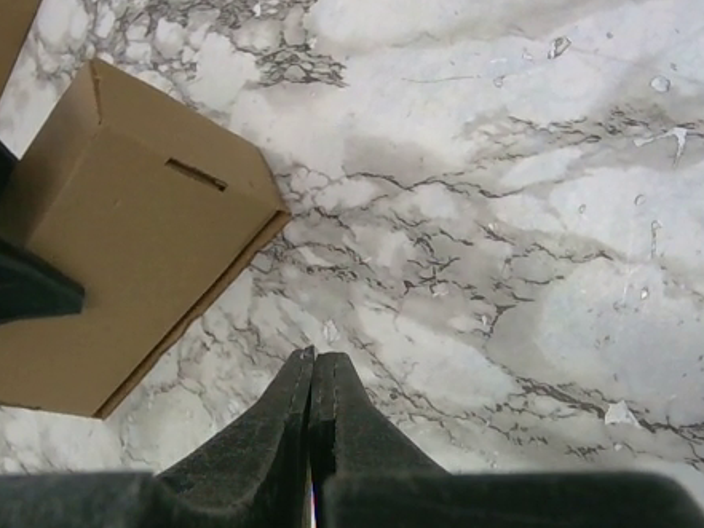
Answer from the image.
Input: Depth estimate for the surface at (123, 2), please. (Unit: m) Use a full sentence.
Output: From the lens, the surface at (123, 2) is about 0.451 meters away.
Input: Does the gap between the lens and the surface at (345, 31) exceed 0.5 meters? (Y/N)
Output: N.
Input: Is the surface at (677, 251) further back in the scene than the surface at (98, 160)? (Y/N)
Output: N.
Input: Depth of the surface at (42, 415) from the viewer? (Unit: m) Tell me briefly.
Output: The depth of the surface at (42, 415) is 0.413 meters.
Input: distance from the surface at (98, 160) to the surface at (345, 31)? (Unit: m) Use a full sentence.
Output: The vector from the surface at (98, 160) to the surface at (345, 31) has a length of 0.135 meters.
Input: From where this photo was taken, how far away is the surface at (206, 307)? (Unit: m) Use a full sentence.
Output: In this image, the depth of the surface at (206, 307) is roughly 0.328 meters.
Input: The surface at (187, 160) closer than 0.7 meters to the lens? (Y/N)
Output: Y.
